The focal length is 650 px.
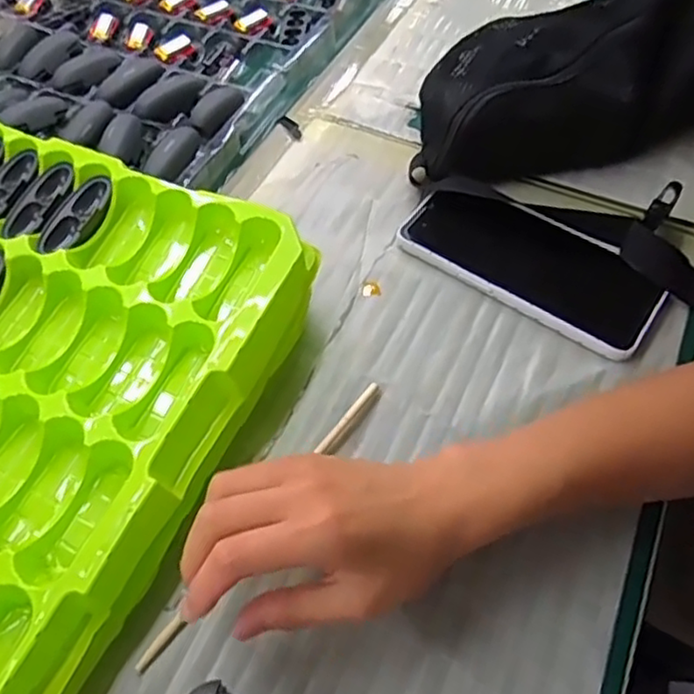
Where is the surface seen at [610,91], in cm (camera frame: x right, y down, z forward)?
(19.1, -18.8, 49.0)

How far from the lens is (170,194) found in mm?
394

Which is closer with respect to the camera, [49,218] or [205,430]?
[205,430]

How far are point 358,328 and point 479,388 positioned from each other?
8.3 cm

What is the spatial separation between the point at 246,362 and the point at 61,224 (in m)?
0.17

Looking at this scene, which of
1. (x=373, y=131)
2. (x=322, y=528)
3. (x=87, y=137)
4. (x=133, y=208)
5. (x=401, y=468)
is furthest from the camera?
(x=373, y=131)

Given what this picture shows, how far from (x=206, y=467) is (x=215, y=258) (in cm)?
12.9

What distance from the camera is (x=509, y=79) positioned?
0.48 m

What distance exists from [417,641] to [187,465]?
0.14 meters

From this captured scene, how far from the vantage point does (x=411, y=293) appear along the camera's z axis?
0.44 meters

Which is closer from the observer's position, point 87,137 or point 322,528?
point 322,528

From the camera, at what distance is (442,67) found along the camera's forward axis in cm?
51.2

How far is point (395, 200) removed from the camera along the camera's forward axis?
1.570 feet

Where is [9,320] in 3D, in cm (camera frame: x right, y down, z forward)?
(-20.9, -1.6, 38.1)

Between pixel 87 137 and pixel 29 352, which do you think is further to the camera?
pixel 87 137

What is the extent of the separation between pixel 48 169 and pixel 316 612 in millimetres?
324

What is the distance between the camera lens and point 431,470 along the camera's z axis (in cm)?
31.7

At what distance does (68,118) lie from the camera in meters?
0.51

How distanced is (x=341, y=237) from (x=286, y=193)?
5.9 centimetres

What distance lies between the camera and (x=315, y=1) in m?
0.61

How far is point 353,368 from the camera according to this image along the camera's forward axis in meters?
0.40

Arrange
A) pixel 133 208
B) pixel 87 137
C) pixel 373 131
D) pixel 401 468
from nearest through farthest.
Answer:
pixel 401 468 < pixel 133 208 < pixel 87 137 < pixel 373 131

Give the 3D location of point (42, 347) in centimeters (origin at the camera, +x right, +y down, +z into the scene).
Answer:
(-18.3, 0.0, 37.3)
